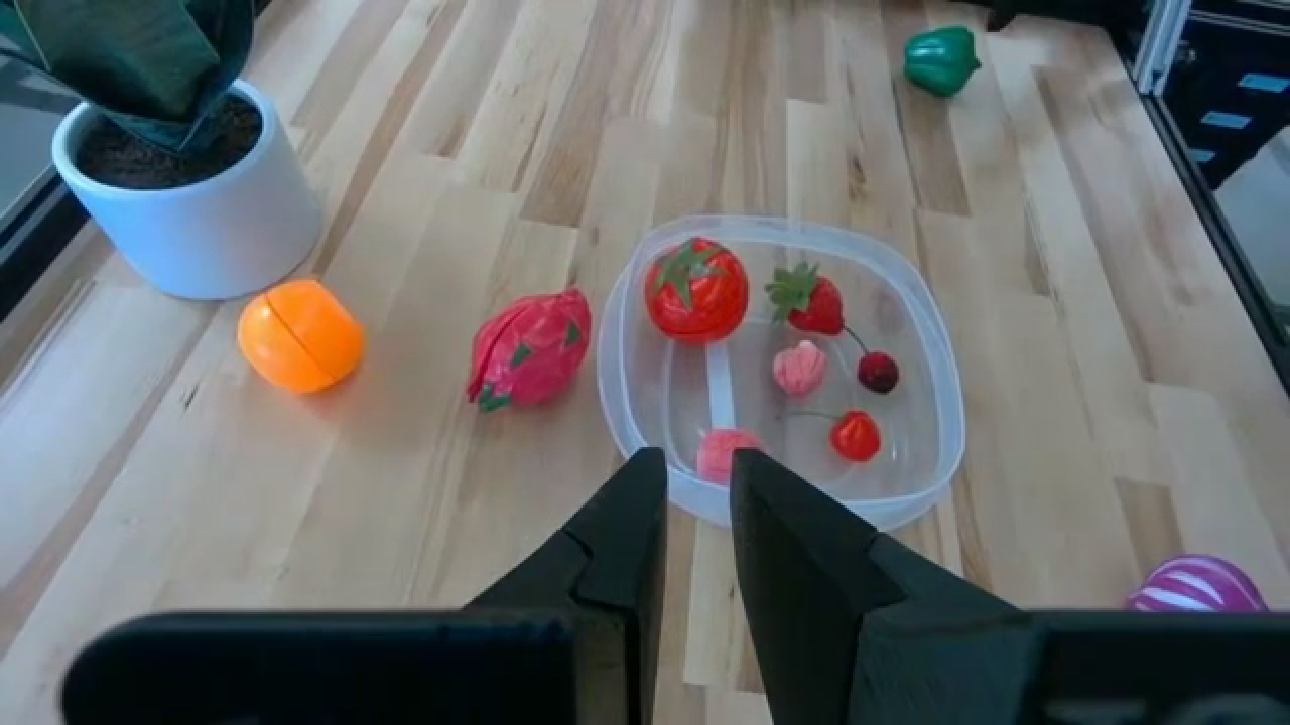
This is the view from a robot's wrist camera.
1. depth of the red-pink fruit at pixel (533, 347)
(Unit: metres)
0.311 m
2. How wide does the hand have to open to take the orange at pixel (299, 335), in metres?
0.054 m
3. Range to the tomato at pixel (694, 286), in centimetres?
32.9 cm
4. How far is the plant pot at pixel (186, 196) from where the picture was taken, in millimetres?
305 mm
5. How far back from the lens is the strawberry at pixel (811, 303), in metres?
0.364 m
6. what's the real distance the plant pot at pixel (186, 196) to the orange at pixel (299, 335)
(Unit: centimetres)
8.7 cm
